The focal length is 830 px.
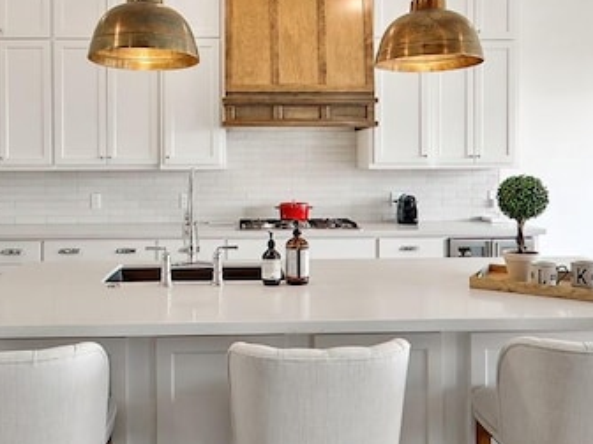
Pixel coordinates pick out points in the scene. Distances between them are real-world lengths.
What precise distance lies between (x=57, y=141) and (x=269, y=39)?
64.3 inches

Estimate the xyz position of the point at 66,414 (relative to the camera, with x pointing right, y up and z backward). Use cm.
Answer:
(-55, -46, -193)

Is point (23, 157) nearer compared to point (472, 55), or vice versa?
point (472, 55)

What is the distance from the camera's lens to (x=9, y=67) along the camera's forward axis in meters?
5.71

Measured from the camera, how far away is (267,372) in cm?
195

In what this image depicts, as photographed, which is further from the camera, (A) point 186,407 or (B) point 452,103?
(B) point 452,103

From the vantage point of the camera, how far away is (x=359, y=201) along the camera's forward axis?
6365 millimetres

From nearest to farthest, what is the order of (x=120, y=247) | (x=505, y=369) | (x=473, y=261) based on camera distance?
(x=505, y=369) < (x=473, y=261) < (x=120, y=247)

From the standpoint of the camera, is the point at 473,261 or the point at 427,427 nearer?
the point at 427,427

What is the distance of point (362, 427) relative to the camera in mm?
1974

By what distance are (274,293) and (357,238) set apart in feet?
9.42

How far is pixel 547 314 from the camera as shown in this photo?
237cm

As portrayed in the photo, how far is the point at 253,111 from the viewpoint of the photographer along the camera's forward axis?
577 centimetres

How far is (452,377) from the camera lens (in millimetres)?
2716

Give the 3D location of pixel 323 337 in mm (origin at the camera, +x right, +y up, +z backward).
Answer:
(88, -374, -2662)

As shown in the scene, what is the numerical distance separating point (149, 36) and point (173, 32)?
10 cm

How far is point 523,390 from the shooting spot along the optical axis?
2.13 metres

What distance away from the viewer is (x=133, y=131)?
5785mm

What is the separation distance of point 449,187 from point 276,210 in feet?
4.36

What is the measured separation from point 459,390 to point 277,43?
3.60 metres

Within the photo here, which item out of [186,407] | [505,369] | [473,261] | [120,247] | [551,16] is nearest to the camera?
[505,369]

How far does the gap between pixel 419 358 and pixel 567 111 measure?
14.8 feet

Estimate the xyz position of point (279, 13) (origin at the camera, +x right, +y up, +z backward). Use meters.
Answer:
(-0.12, 1.42, -5.77)
